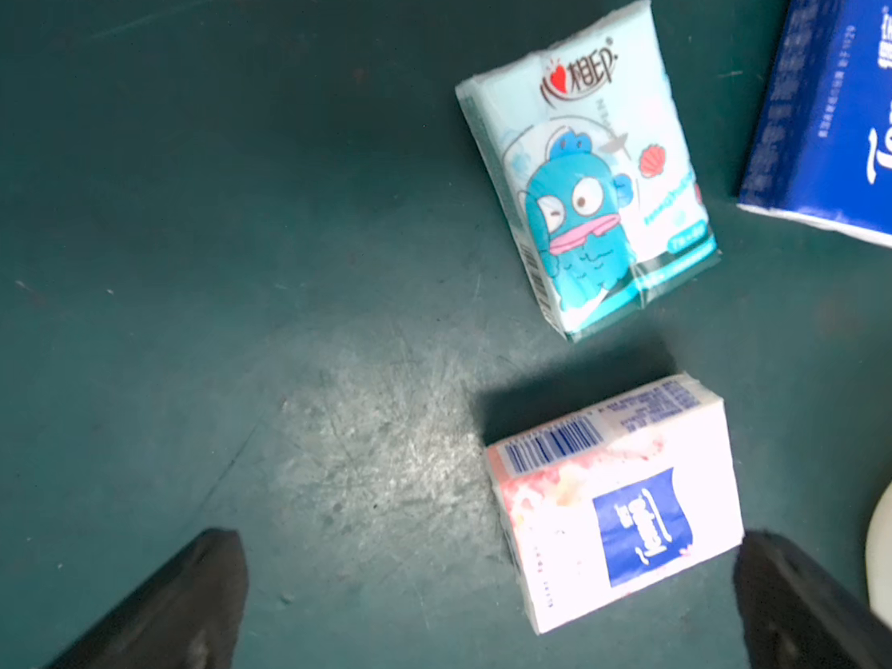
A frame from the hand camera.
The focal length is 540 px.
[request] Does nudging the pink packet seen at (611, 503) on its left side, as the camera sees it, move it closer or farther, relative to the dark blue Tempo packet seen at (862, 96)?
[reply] Closer.
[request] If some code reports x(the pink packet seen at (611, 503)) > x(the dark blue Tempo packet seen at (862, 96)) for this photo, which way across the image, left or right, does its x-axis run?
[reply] Left.
